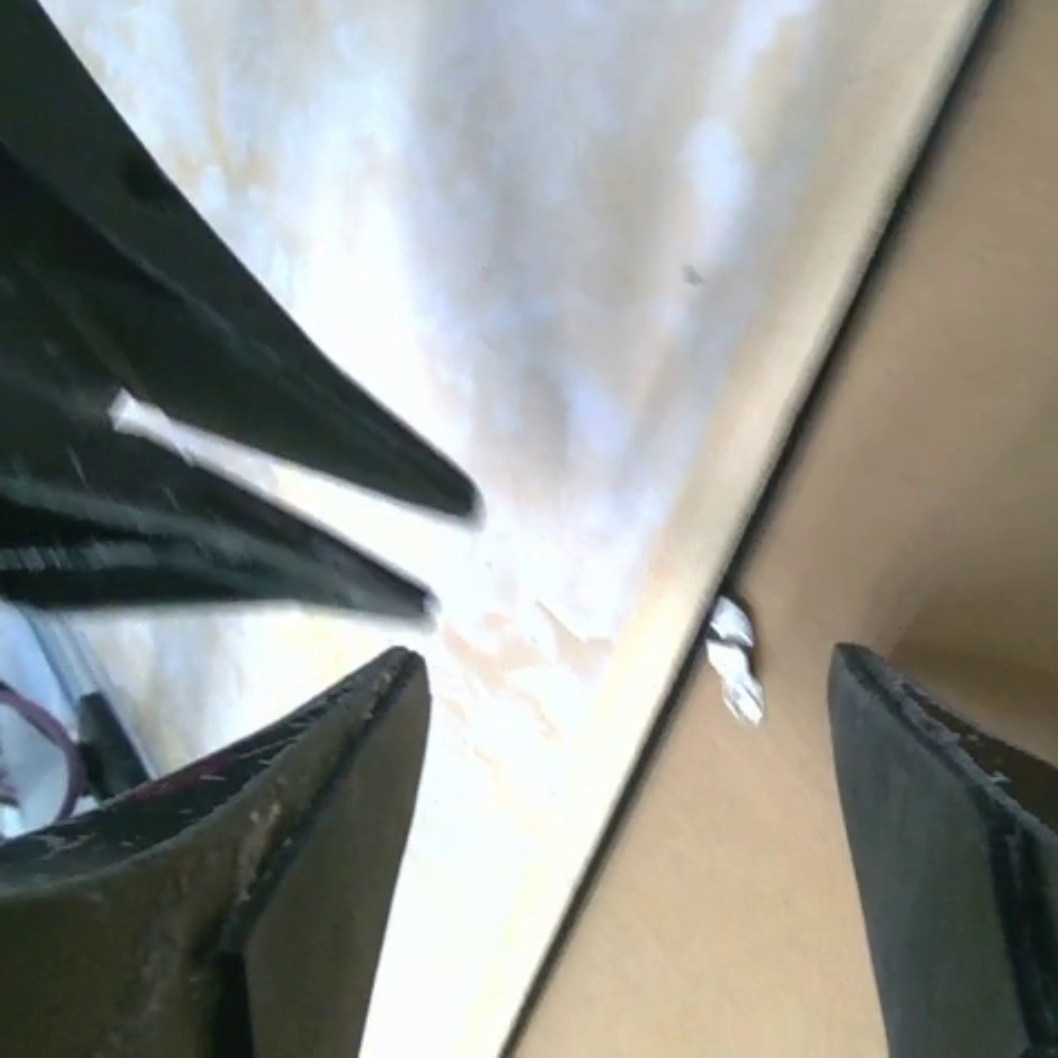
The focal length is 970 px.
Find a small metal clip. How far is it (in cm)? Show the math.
Position in the image: (727, 633)
Endpoints: (724, 597), (741, 723)
Span in pixels = sqrt((741 - 724)^2 + (723 - 597)^2) = 127 px
Real span: about 2.6 cm
Distance = focal length * real span / span in pixels = 970 * 2.6 / 127 = 19.9 cm
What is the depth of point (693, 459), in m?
0.190
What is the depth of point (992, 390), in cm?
14.5
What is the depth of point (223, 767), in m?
0.095
